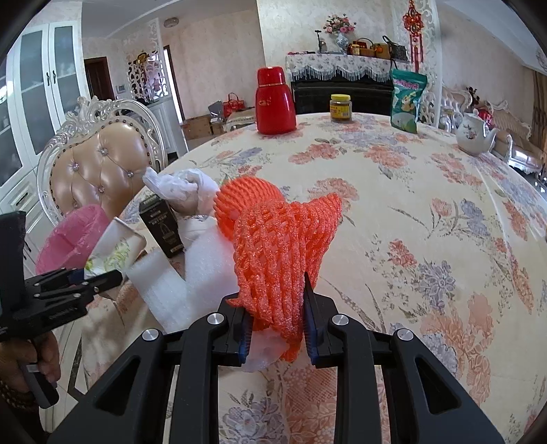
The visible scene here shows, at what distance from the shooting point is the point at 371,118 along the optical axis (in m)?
0.785

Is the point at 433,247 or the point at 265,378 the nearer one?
the point at 265,378

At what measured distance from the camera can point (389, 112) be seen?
202.6 centimetres

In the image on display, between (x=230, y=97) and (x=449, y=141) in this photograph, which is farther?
(x=230, y=97)

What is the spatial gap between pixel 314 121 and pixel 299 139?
232 mm

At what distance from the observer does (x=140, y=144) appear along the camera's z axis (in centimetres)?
58.0

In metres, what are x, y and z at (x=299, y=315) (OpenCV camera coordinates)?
(0.012, 0.044, 0.092)

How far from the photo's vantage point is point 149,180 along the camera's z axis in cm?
20.7

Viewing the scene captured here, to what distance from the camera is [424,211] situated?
0.295 m

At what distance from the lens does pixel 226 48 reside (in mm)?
2854

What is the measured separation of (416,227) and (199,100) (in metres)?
4.335

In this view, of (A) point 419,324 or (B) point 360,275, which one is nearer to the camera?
(A) point 419,324

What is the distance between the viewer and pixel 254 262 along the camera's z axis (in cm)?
9.5

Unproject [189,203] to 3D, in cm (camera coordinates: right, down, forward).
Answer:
(-11.0, -2.4, 26.5)

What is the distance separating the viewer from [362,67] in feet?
5.946

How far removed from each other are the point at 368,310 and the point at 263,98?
0.656 metres

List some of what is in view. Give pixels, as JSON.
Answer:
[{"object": "orange foam net", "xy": [282, 247]}]

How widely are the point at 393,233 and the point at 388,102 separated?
8.122 feet
